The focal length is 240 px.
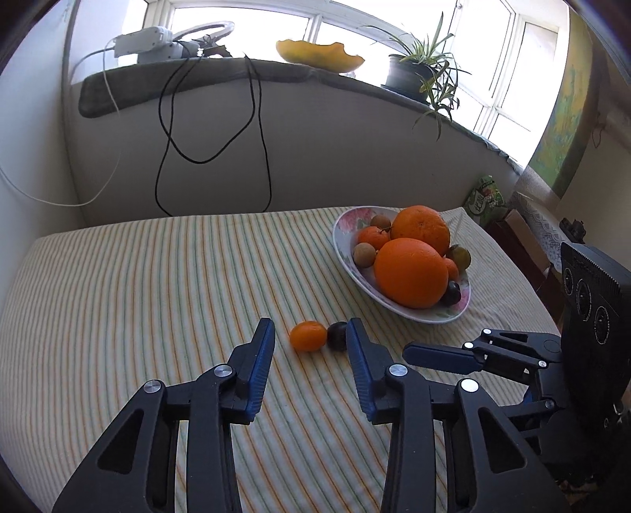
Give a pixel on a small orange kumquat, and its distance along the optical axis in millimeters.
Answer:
[308, 336], 175 millimeters

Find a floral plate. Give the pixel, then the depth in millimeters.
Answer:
(347, 233), 267 millimeters

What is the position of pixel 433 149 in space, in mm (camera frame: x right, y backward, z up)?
(336, -556, 310)

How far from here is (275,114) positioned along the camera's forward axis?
0.375 m

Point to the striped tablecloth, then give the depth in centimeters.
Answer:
[158, 284], 18.9 centimeters

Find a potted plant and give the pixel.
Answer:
[414,75]

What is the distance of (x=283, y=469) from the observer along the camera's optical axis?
11.3 centimetres

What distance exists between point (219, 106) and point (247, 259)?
284 mm

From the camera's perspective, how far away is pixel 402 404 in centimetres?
6.0

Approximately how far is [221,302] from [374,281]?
144 millimetres

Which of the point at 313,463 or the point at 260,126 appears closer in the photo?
the point at 313,463

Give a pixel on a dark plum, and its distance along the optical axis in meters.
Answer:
[337, 336], 0.183 meters

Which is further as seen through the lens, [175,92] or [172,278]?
[175,92]

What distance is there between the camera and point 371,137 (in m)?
0.477

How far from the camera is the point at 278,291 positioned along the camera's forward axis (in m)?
0.219

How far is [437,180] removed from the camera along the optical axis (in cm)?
65.2

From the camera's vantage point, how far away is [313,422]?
14.3cm

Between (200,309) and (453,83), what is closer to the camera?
(200,309)

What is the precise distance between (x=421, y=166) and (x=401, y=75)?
0.849 feet

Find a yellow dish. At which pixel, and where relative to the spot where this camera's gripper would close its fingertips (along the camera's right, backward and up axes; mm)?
[320,59], offset (16, -200, 406)

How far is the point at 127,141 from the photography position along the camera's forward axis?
0.946ft

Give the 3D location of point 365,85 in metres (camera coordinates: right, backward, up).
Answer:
(0.108, -0.383, 0.353)

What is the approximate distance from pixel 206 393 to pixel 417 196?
0.743m
